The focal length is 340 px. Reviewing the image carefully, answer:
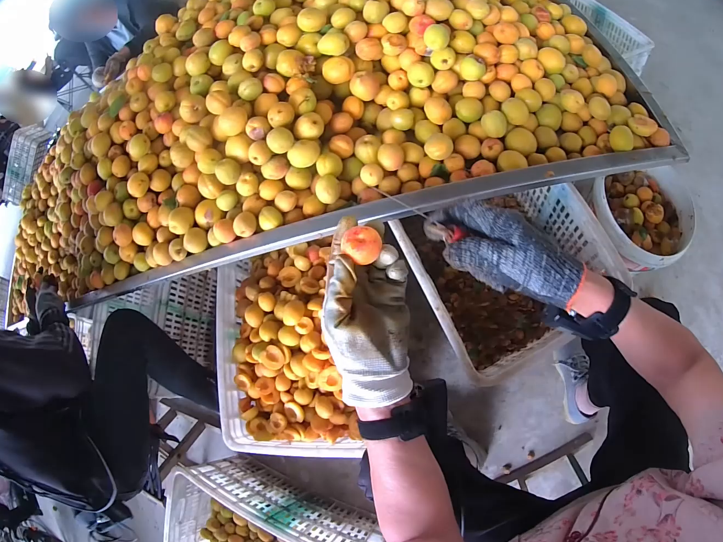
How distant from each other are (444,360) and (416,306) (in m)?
0.153

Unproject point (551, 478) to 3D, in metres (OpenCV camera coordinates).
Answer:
(0.441, 0.502, 0.598)

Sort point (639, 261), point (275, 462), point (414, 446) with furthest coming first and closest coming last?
point (275, 462) → point (639, 261) → point (414, 446)

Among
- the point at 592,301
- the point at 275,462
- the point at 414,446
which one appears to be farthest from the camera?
the point at 275,462

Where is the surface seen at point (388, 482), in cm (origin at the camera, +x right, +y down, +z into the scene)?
(2.3, 20.9, 28.6)

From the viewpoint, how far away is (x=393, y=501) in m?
0.279

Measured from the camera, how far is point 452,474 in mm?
323

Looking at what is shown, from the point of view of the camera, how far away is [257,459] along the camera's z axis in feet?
2.585

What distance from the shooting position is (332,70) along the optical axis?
0.461 m

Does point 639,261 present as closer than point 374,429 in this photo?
No

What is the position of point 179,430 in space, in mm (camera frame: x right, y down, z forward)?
(-591, 508, 880)

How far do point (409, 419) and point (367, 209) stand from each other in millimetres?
263

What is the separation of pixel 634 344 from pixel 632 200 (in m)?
0.486

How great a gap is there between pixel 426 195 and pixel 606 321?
0.852 feet

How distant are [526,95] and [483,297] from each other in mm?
467

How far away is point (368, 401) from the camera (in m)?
0.293

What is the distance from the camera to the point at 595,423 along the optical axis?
0.606m

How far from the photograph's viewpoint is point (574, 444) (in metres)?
0.609

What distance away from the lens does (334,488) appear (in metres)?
0.750

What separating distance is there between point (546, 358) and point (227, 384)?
0.717 meters

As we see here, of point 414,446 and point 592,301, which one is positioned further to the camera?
point 414,446

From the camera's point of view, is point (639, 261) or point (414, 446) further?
point (639, 261)

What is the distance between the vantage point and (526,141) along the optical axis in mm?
423
